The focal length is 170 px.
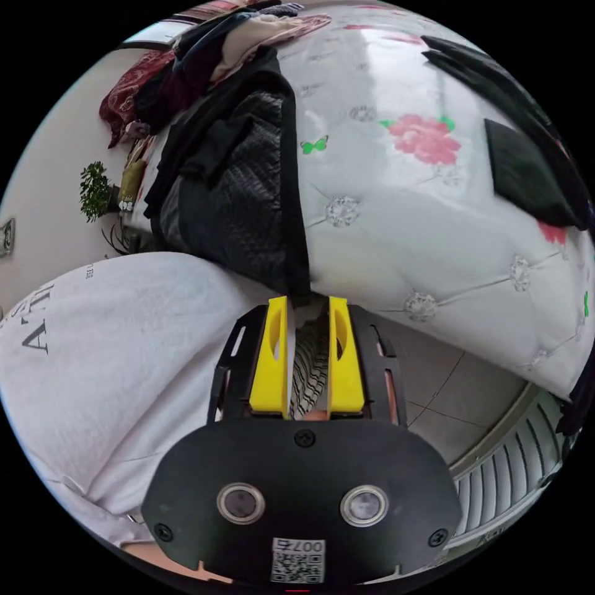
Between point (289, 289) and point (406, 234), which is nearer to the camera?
point (406, 234)

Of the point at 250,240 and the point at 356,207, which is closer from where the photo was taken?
the point at 356,207

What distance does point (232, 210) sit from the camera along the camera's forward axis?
24.9cm

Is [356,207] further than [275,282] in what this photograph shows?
No

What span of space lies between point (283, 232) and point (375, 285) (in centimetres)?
13.7

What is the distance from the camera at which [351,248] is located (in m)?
0.192

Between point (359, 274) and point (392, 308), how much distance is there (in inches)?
2.31

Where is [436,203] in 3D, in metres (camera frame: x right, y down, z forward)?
(0.149, -0.111, 0.138)

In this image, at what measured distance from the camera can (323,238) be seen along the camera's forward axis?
205 mm

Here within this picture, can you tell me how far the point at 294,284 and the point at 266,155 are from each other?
205 mm

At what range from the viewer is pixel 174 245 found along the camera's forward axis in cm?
41.4

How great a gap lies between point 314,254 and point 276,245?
0.186ft

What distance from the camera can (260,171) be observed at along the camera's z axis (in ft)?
0.709

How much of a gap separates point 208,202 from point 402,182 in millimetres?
327

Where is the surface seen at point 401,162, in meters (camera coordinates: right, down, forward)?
(0.120, -0.169, 0.145)

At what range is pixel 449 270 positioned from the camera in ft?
0.473

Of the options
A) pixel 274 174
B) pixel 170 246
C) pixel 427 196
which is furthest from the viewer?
pixel 170 246

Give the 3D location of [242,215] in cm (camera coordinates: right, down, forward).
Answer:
(-9.1, -13.7, 24.3)

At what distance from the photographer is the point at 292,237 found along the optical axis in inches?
8.65

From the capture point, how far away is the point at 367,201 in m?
0.171

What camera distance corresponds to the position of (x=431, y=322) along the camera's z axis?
17.2 centimetres

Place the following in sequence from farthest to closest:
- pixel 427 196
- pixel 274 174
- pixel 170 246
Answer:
pixel 170 246 → pixel 274 174 → pixel 427 196

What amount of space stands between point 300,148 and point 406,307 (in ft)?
0.872
